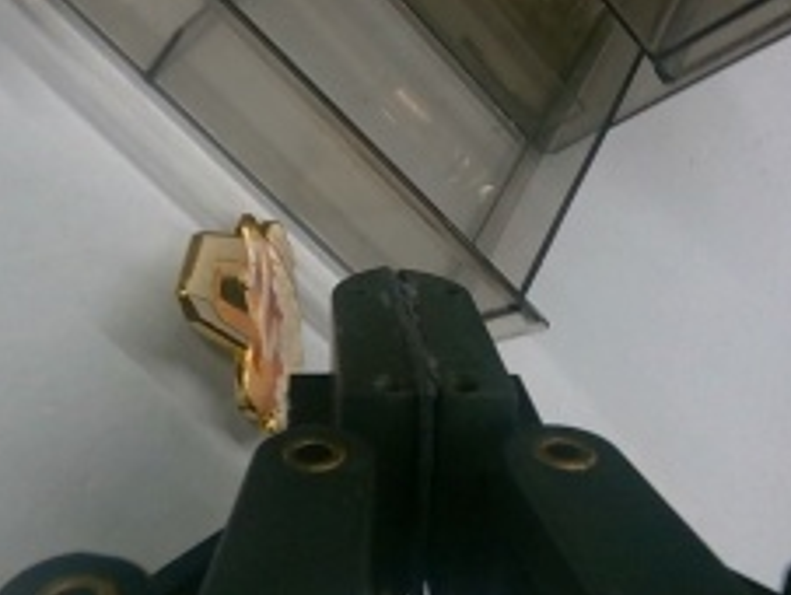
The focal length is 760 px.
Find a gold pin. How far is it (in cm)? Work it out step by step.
Position in the image: (239, 292)
Edge pixels: (229, 235), (253, 419)
Size in pixels = sqrt((253 - 229)**2 + (419 - 235)**2) = 186 px
Physical size ~ 3.1 cm
Depth = focal length * physical size / size in pixels = 760 * 3.1 / 186 = 12.7 cm
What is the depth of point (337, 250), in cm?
14.9
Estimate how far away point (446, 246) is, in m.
0.129
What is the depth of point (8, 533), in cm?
10.8
